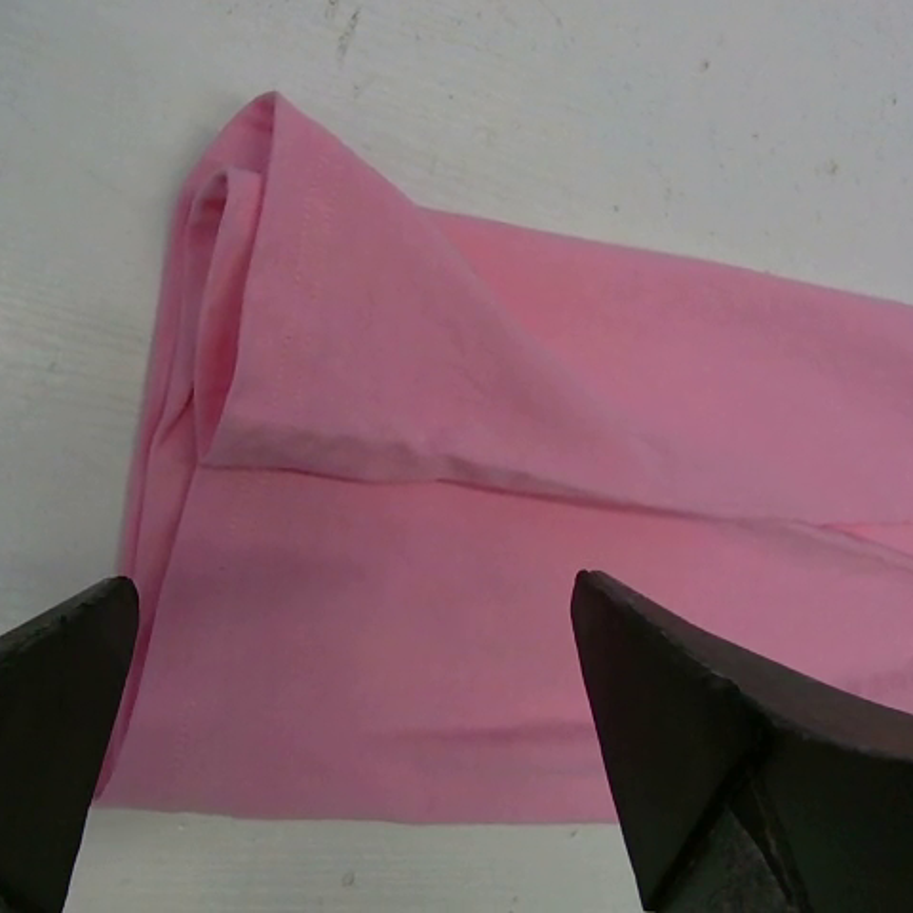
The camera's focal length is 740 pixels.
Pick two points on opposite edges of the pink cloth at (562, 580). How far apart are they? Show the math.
Actual size ~ 20.7 cm
Opposite edges: (542, 820), (592, 242)
Size in the image = sqrt((592 - 542)**2 + (820 - 242)**2) = 580 px
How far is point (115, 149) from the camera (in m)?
0.208
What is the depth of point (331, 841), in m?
0.237
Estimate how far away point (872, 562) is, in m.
0.318
